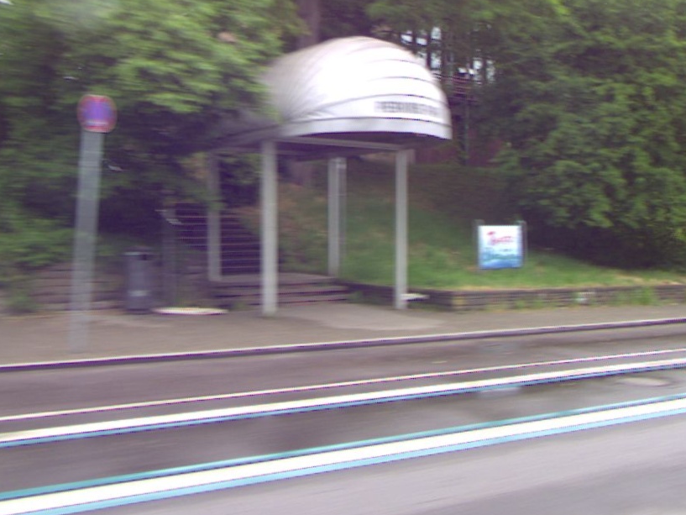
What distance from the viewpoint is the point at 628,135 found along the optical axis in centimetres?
1934

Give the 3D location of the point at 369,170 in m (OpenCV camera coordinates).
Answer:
(0.74, -2.55, 25.31)

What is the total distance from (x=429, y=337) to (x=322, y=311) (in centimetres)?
235

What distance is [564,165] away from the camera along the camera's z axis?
19644 mm

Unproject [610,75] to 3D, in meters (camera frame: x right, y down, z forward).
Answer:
(6.22, -4.15, 20.36)

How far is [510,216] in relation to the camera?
67.8ft

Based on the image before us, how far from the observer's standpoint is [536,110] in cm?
1982

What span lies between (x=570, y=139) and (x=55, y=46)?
11403 millimetres

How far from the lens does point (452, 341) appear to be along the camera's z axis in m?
11.7

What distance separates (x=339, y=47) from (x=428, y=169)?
14.2 metres

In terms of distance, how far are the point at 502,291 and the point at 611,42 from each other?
703cm

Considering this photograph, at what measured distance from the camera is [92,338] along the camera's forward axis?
10.3 m

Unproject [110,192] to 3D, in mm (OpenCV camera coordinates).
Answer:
(-4275, -1139, 14713)

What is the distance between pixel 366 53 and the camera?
42.1 ft

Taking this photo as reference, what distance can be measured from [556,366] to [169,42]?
6.94 metres

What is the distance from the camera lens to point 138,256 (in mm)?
13332

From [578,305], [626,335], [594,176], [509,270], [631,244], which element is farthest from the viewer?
[631,244]

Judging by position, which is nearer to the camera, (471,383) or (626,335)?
(471,383)

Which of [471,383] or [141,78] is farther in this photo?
[141,78]

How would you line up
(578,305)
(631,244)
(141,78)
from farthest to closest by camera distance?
(631,244), (578,305), (141,78)

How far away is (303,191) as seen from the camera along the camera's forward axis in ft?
71.3

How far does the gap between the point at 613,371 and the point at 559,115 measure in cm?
1066

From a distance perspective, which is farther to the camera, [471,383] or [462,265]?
[462,265]
